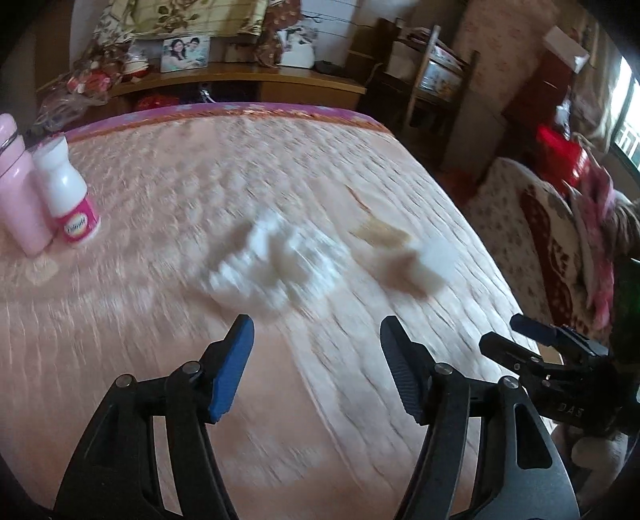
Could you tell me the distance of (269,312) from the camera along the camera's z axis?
0.180m

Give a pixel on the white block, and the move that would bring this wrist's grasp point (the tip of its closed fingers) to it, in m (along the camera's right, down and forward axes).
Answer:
(436, 260), offset (0.113, -0.036, 0.081)

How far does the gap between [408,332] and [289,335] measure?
101mm

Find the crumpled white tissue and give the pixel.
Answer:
[272,264]

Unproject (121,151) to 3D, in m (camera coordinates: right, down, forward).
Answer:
(-0.305, -0.172, 0.266)

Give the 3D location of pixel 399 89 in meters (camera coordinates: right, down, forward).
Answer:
(0.438, -0.908, 1.010)

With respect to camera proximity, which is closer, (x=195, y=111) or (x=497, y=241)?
(x=195, y=111)

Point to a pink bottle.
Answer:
(18, 200)

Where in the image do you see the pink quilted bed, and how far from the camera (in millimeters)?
[160,280], 172 millimeters

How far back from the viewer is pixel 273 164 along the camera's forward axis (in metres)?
0.302

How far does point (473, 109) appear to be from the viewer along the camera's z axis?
103.8 centimetres

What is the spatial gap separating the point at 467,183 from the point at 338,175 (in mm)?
1102

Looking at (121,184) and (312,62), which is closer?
(121,184)

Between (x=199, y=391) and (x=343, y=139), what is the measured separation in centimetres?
43.3

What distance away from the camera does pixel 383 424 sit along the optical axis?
143 millimetres

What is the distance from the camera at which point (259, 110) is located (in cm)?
41.5

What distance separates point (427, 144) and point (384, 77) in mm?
479

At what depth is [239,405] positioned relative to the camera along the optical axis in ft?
0.438

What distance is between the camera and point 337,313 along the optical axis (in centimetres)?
19.2

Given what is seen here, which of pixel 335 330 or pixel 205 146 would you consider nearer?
pixel 335 330

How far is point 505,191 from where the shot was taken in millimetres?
653
